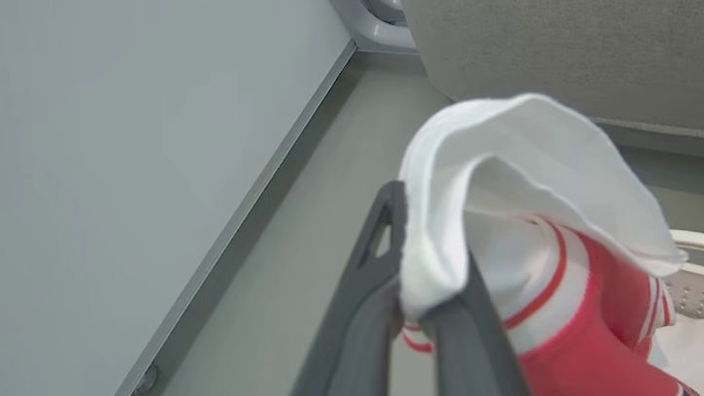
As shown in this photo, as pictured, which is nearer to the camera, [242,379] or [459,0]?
[459,0]

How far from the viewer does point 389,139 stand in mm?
702

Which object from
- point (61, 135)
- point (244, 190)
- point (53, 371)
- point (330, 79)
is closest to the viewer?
point (61, 135)

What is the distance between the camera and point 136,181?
54.4cm

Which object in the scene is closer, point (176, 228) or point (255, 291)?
point (176, 228)

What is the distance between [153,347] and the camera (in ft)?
2.008

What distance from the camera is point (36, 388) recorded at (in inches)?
20.28

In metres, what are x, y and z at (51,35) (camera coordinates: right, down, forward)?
(-0.276, -0.150, 0.448)

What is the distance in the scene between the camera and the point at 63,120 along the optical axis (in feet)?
1.552

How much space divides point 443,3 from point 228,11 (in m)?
0.286

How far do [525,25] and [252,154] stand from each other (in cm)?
40.3

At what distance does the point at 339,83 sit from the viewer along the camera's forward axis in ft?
2.681

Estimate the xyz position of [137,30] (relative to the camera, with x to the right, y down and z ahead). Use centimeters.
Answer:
(-22.2, -17.5, 50.4)

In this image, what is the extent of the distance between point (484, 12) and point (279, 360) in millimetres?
461

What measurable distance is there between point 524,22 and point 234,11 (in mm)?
362

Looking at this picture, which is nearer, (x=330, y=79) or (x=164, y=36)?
(x=164, y=36)

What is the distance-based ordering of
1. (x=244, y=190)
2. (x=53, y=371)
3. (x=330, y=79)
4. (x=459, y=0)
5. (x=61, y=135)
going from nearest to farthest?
(x=459, y=0) < (x=61, y=135) < (x=53, y=371) < (x=244, y=190) < (x=330, y=79)

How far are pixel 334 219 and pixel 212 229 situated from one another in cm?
16.0

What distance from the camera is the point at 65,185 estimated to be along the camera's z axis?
491 mm

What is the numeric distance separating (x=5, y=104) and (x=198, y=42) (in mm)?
203

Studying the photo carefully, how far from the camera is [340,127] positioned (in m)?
0.761

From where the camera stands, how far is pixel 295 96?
0.688 meters

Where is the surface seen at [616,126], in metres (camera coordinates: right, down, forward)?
(0.256, -0.069, 0.432)
